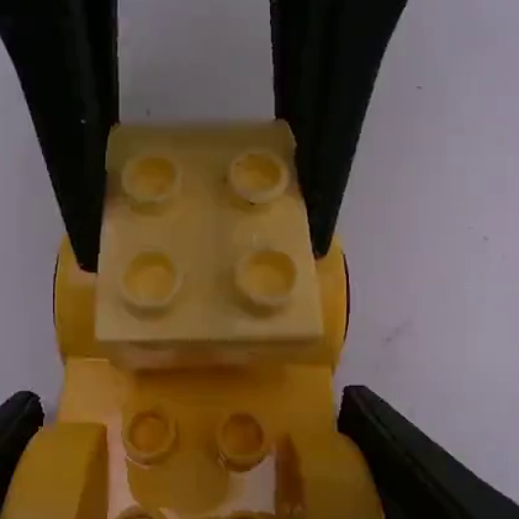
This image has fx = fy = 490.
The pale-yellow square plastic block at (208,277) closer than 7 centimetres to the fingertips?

Yes

